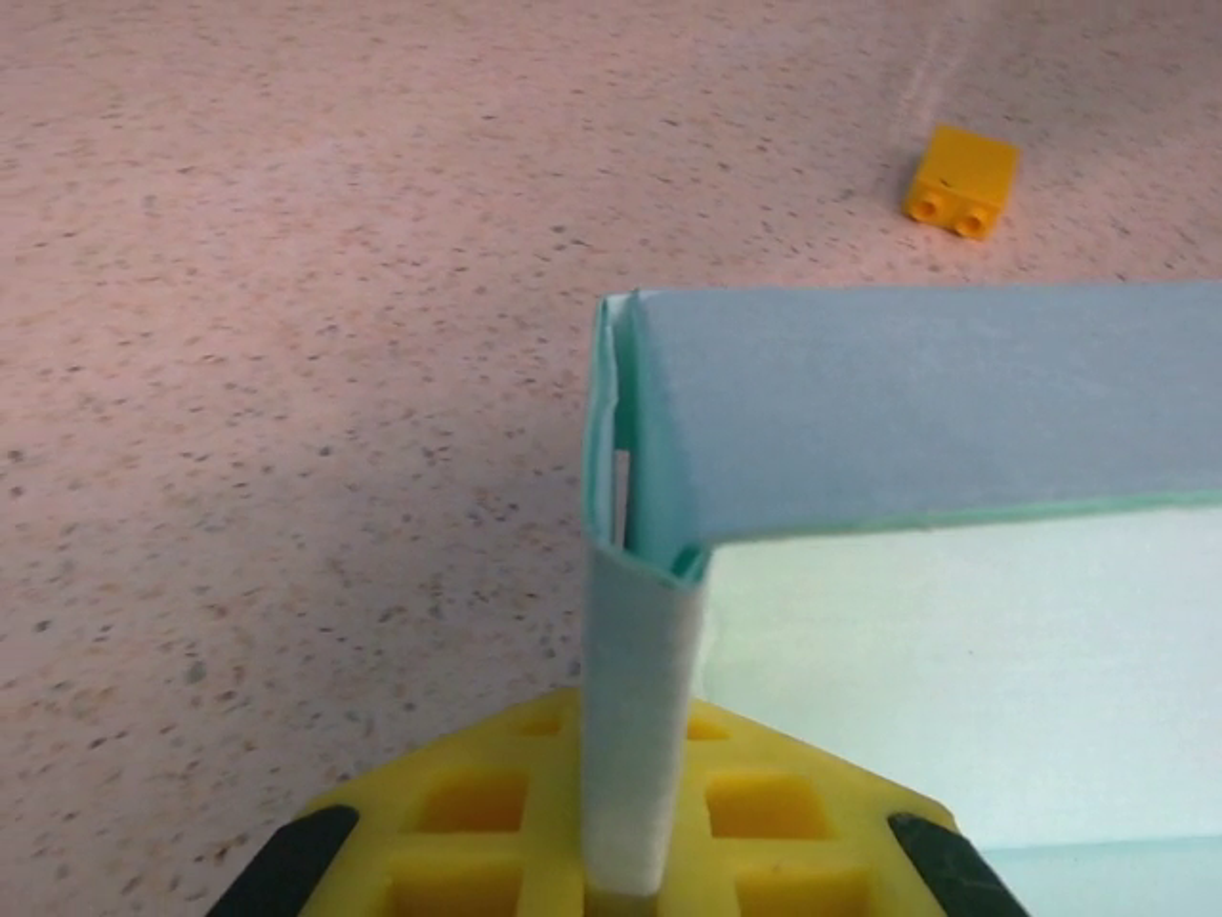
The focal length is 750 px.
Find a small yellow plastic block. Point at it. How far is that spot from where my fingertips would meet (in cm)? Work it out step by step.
Where the fingertips would meet: at (621, 730), depth ≈ 9.3 cm
Small yellow plastic block: at (965, 176), depth ≈ 25.9 cm
Forward = object depth - fingertip depth = 25.9 - 9.3 = 16.6 cm
Right of the fingertips ≈ 12.3 cm
Down from the fingertips ≈ -13.3 cm
Straight-line distance = sqrt(forward^2 + right^2 + down^2) = sqrt(16.6^2 + 12.3^2 + (-13.3)^2) = 24.6 cm
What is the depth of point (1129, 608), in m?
0.099
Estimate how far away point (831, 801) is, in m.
0.065
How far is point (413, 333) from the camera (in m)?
0.225
